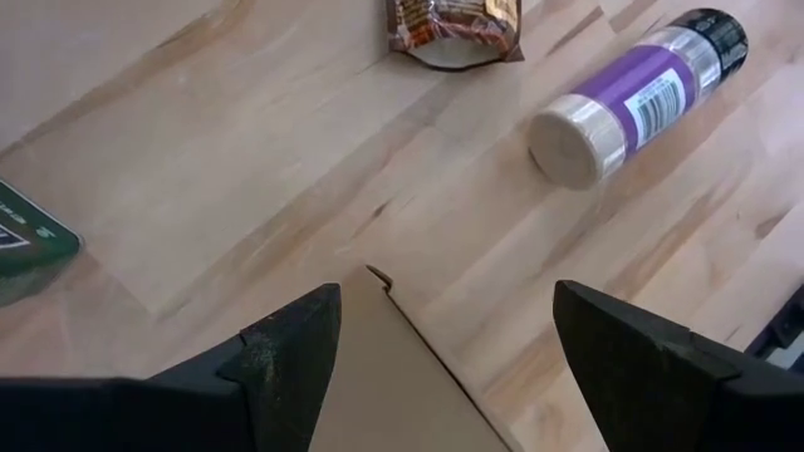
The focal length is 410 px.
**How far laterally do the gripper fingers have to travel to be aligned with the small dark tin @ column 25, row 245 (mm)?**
For the fingers to line up with the small dark tin @ column 25, row 245, the hand should shift 144 mm to the left.

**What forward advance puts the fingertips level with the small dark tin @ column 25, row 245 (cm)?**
Counting only the direction the gripper points, the small dark tin @ column 25, row 245 is ahead of the jaw tips by 3.4 cm.

